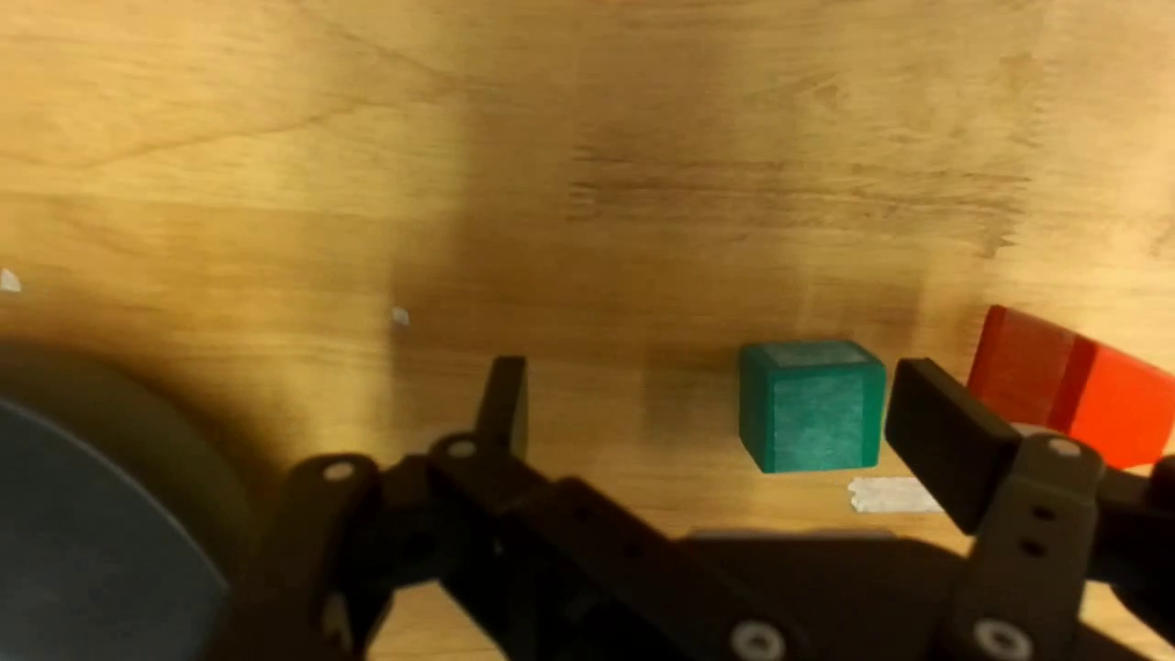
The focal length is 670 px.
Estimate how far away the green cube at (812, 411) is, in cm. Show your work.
Physical span ≈ 3.8 cm
Edge pixels: (812, 341), (812, 471)
Span in the image = 471 - 341 = 130 px
Depth = focal length * physical span / span in the image = 670 * 3.8 / 130 = 19.6 cm
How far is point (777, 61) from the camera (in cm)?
18.4
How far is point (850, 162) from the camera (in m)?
0.192
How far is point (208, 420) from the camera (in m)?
0.199
